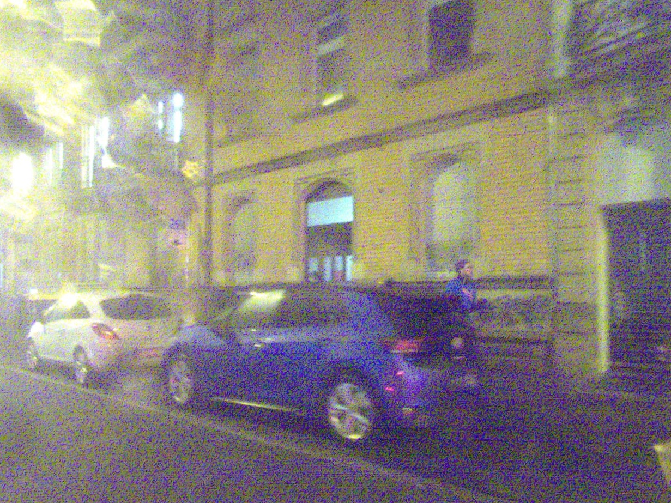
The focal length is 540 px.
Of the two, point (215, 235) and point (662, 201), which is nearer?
point (662, 201)

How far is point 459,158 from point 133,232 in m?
10.3

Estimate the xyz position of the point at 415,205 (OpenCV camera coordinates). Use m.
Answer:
(1.38, -0.76, 9.33)

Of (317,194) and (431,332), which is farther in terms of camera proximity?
(317,194)

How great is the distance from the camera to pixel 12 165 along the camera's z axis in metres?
25.1

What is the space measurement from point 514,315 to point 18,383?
8013 mm

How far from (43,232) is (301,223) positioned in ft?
49.0

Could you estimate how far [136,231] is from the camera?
15.6 metres

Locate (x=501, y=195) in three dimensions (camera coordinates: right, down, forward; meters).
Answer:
(2.52, -0.82, 8.17)

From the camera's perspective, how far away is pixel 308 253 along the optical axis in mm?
11389

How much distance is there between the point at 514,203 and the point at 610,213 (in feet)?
4.43

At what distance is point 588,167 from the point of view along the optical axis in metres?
7.25

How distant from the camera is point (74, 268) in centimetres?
1922

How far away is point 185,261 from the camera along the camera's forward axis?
13.9 m

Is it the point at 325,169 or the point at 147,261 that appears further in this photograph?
the point at 147,261

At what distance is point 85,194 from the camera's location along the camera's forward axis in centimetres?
1731

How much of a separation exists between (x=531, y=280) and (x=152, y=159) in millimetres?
10336

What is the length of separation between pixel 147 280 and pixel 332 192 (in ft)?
23.4

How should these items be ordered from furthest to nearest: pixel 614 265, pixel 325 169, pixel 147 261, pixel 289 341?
1. pixel 147 261
2. pixel 325 169
3. pixel 614 265
4. pixel 289 341

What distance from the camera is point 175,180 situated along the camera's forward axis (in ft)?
48.4

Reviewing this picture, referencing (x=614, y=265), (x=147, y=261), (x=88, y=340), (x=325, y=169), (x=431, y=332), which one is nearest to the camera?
(x=431, y=332)

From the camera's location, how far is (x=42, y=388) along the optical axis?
8.97 meters

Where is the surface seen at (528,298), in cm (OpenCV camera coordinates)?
(282, 67, 776)
